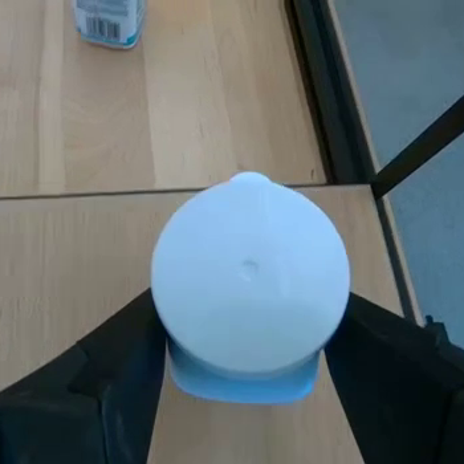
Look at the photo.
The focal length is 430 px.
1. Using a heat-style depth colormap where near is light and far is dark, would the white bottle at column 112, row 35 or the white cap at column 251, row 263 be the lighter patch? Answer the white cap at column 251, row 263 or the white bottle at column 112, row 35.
the white cap
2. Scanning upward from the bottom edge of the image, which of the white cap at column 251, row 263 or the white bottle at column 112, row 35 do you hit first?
the white cap
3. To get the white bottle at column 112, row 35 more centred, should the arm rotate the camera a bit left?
yes
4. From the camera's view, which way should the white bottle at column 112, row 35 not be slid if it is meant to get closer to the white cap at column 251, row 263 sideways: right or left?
left
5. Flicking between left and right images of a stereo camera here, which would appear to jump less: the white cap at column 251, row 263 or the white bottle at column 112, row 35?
the white bottle
